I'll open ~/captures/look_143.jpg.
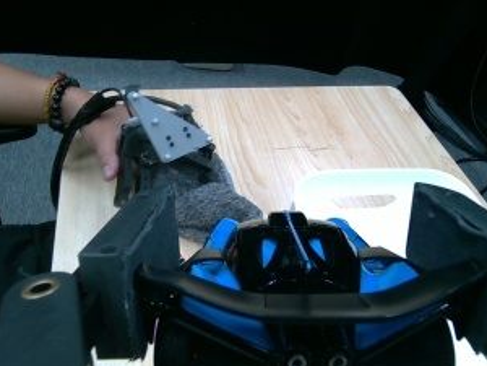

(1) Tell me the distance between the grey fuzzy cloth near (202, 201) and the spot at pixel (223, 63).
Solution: About 138.4 centimeters
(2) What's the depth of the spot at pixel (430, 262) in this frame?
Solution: About 9.0 centimeters
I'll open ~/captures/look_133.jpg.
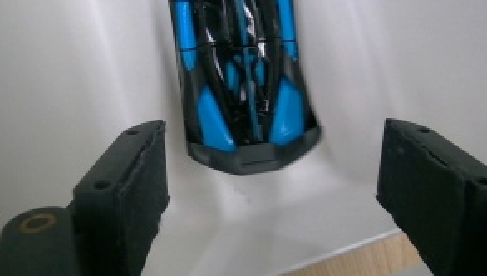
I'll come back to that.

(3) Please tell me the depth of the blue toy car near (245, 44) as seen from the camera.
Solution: About 17.4 centimeters
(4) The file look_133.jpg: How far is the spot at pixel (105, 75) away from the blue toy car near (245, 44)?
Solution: About 8.9 centimeters
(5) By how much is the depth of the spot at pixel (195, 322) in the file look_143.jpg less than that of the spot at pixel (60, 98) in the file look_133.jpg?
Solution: 13.7 centimeters
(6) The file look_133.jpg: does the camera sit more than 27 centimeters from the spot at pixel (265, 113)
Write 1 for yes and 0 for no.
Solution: 0
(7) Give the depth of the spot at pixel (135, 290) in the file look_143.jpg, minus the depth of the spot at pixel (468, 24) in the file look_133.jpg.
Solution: -16.3 centimeters
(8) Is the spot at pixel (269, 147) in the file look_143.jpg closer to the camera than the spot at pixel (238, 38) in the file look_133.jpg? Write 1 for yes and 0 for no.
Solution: 0
